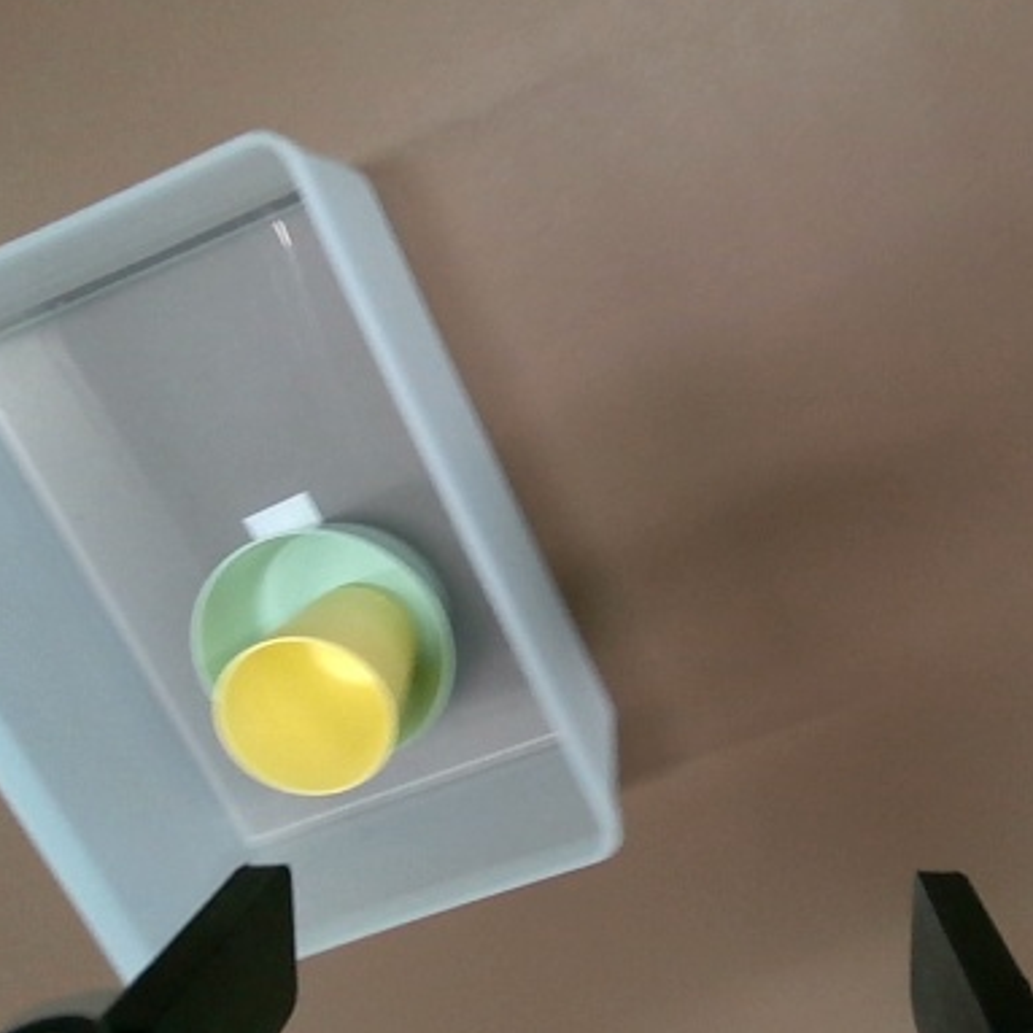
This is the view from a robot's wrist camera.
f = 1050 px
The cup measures 93mm across.
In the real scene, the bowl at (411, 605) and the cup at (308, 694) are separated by 80mm, point to point.
